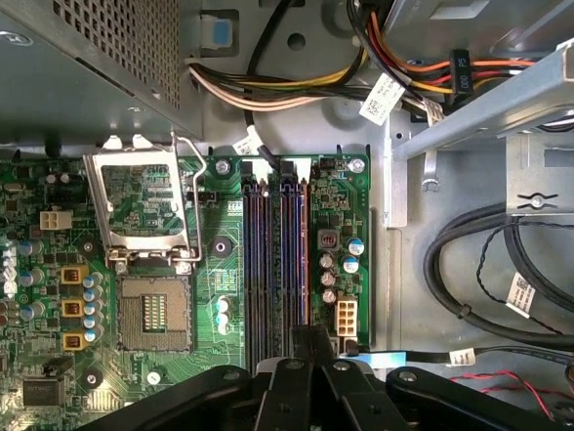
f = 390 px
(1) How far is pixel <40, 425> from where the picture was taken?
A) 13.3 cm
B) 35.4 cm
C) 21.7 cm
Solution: C
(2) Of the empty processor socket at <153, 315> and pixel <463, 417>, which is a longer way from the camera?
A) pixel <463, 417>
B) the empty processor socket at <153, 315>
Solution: B
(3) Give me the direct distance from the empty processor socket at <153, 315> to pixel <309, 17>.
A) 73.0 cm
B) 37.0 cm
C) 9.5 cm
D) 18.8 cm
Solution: D
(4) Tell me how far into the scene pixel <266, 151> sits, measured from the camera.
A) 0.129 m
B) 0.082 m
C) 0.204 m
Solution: C
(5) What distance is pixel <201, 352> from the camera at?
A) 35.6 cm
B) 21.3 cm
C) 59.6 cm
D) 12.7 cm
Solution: B
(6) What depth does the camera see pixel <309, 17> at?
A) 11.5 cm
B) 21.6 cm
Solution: B
